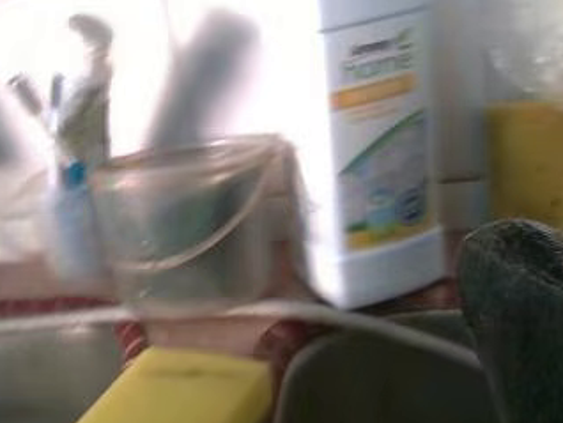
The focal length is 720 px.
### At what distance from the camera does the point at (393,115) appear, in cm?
39.5

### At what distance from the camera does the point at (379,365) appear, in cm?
44.0

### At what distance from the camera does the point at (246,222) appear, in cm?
41.5

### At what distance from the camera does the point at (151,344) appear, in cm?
42.6

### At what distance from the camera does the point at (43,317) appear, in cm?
47.2

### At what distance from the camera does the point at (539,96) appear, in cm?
43.2

